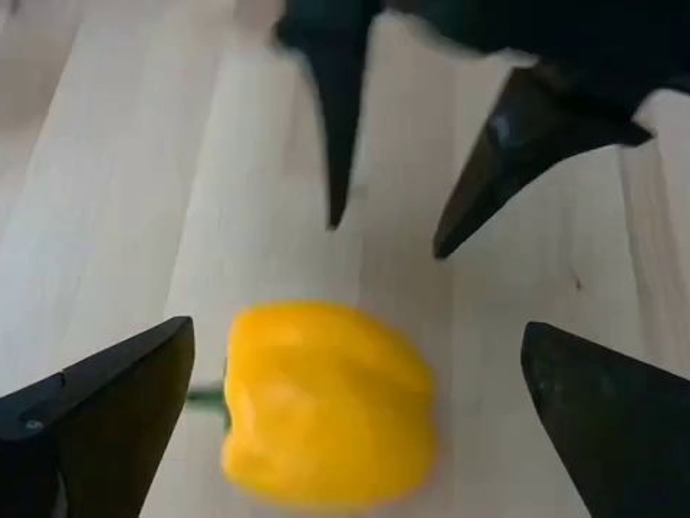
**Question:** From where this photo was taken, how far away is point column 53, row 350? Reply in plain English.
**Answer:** The distance from the camera to point column 53, row 350 is 20.9 cm.

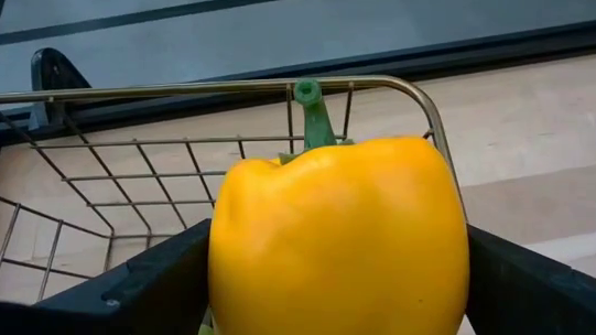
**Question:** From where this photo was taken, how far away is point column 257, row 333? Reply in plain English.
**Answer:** The distance from the camera to point column 257, row 333 is 7.9 cm.

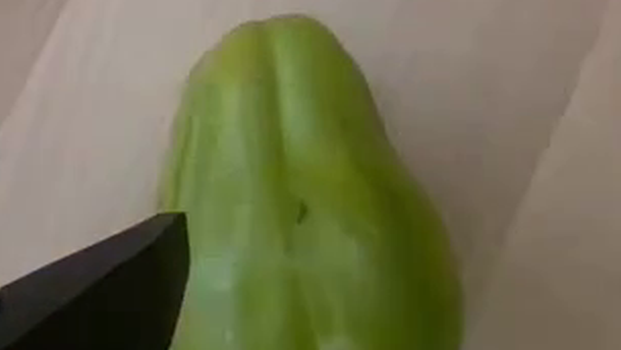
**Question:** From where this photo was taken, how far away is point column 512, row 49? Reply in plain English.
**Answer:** The distance from the camera to point column 512, row 49 is 18.8 cm.

